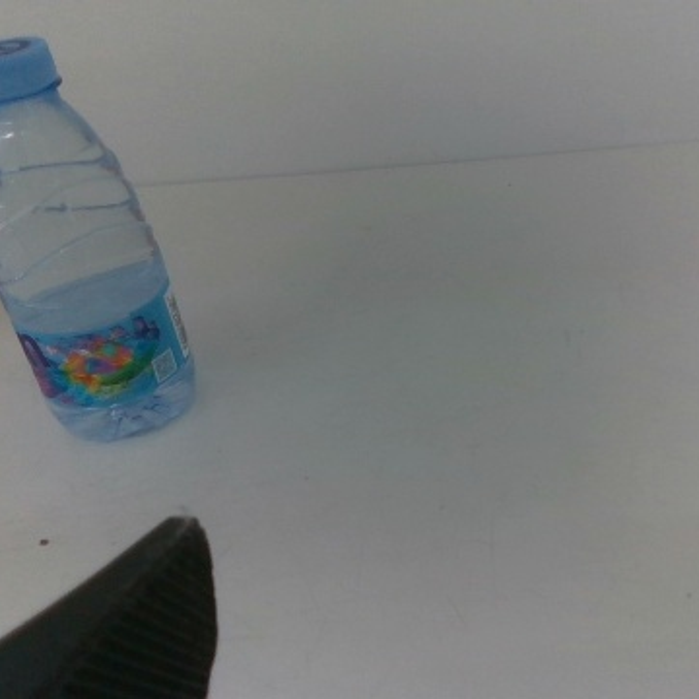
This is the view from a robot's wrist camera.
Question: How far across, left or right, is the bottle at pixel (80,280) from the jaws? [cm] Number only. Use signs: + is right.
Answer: -14.3

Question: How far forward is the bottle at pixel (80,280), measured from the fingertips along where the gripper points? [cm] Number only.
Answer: 22.7

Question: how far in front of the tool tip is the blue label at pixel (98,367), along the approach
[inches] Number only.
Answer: 9.1

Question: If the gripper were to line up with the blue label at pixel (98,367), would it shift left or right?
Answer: left

